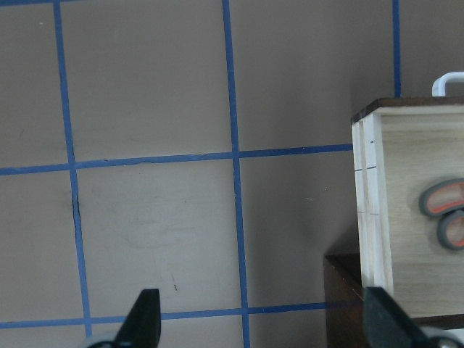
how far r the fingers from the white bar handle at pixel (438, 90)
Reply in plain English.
Right now, the white bar handle at pixel (438, 90) is 32.3 cm from the gripper tips.
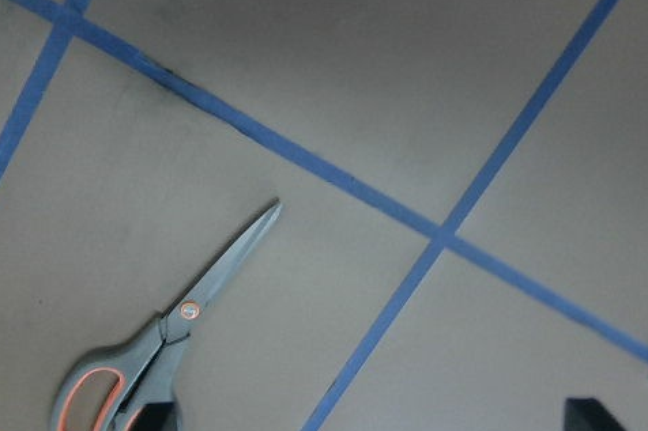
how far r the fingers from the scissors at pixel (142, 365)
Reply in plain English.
Right now, the scissors at pixel (142, 365) is 23.6 cm from the gripper tips.
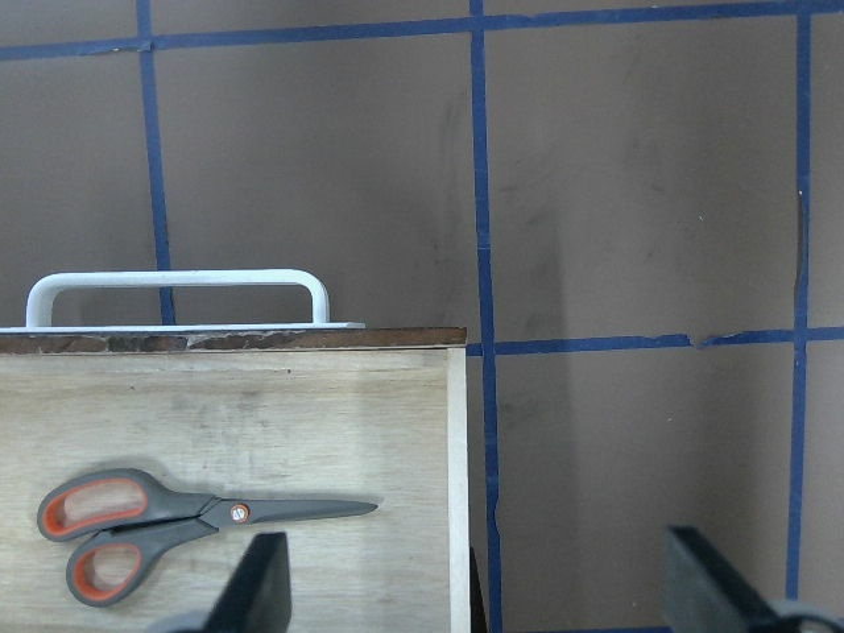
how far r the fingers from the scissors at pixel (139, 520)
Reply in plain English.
Right now, the scissors at pixel (139, 520) is 27.9 cm from the gripper tips.
